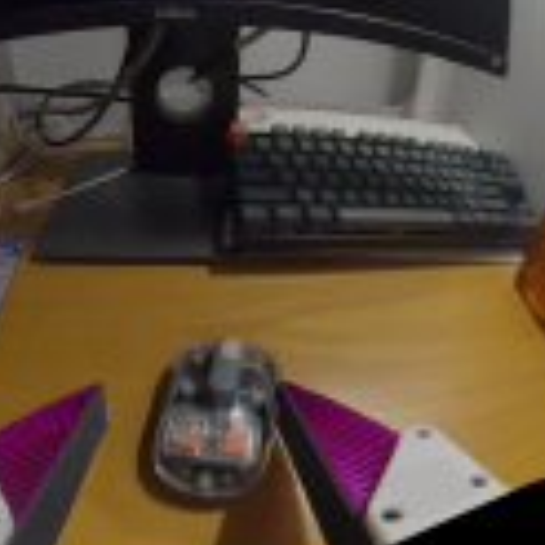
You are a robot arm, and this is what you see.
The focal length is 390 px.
Which is nearer in depth, point (x=356, y=533) or point (x=197, y=68)?
Point (x=356, y=533)

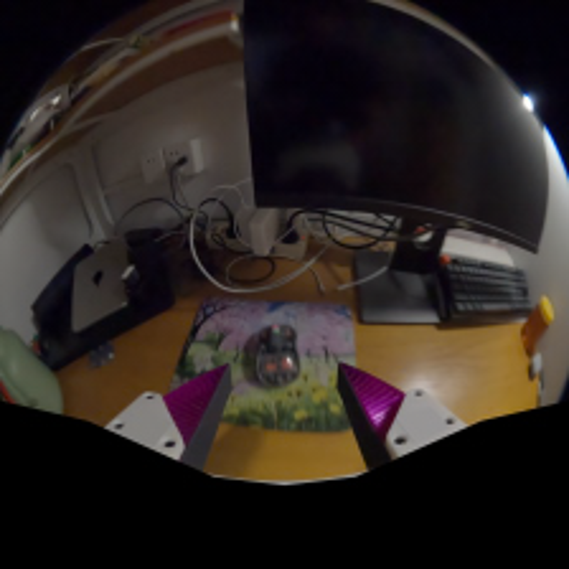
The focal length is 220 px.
Which is nearer in depth, point (x=260, y=382) or point (x=438, y=217)?
Point (x=438, y=217)

